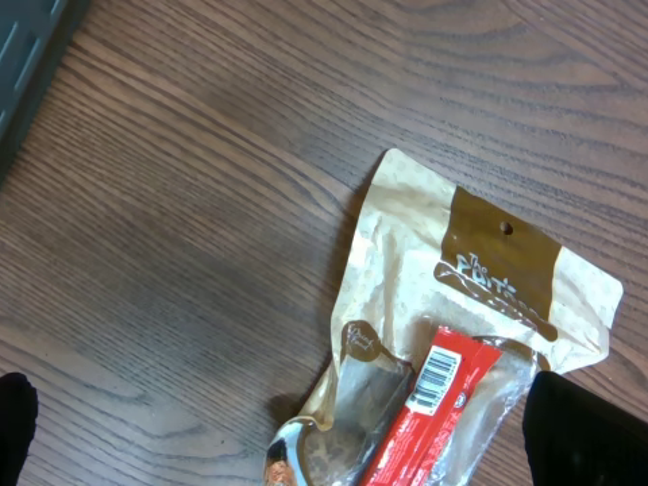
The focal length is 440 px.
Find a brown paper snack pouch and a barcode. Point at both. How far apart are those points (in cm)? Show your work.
Brown paper snack pouch: at (454, 267), depth ≈ 21.2 cm
Barcode: at (443, 359), depth ≈ 20.3 cm
Difference across the image ≈ 4.3 cm
Depth difference = 21.2 − 20.3 = 0.9 cm
Distance = √(difference across the image² + depth difference²) = √(4.3² + 0.9²) = 4.4 cm
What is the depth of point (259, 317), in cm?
25.2
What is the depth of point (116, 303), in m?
0.25
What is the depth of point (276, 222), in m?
0.25
